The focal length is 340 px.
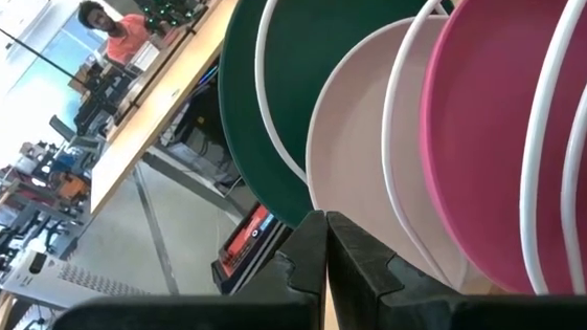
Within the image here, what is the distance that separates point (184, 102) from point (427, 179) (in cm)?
211.7

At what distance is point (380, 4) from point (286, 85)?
0.318ft

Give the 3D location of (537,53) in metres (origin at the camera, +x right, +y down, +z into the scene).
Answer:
(0.125, -0.057, 0.171)

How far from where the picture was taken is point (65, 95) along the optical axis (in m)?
3.569

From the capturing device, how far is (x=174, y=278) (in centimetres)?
227.9

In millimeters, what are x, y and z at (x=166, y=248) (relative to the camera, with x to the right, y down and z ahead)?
(-962, 636, 2570)

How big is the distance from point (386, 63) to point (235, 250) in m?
1.189

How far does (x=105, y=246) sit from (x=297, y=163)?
3.893m

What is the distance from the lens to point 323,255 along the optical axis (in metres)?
0.073

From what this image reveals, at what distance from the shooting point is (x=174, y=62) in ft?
7.100

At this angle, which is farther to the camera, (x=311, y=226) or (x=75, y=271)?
(x=75, y=271)

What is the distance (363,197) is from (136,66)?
2476 millimetres

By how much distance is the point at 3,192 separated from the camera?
3715mm

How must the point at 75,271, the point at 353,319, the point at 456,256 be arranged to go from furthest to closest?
the point at 75,271 → the point at 456,256 → the point at 353,319

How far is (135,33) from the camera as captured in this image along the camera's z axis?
8.360 ft

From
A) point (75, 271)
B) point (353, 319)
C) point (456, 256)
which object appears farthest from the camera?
point (75, 271)

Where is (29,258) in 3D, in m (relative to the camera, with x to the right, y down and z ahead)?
(-1.046, 0.369, 1.333)

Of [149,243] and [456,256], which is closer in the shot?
[456,256]

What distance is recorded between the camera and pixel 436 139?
0.165m

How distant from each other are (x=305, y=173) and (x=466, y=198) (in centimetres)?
9.9

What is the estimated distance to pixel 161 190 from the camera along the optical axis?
328.0cm

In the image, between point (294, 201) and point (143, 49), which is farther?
point (143, 49)

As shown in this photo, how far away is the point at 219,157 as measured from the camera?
2.271m
